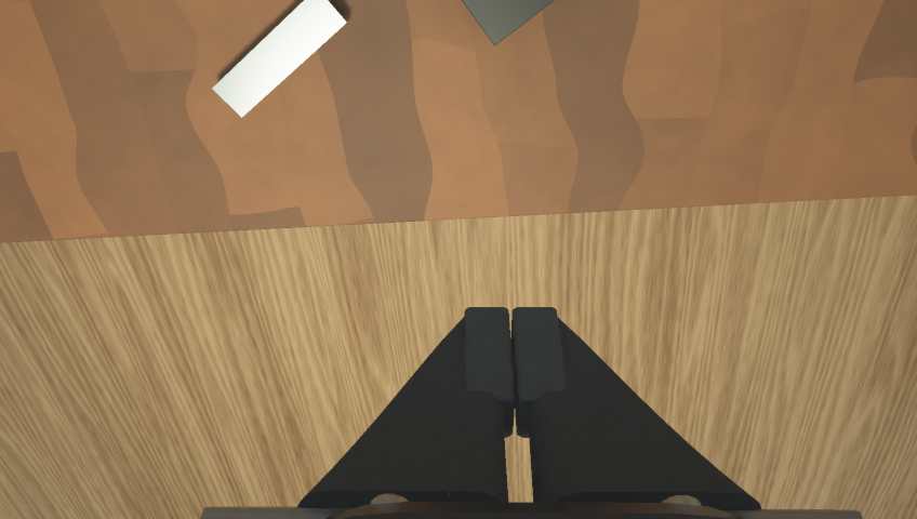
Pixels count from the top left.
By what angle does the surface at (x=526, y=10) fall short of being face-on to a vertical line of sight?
~0°

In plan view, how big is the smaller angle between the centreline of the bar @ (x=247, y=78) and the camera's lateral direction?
~39°

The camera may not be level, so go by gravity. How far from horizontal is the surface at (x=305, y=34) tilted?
~0°

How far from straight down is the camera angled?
~33°

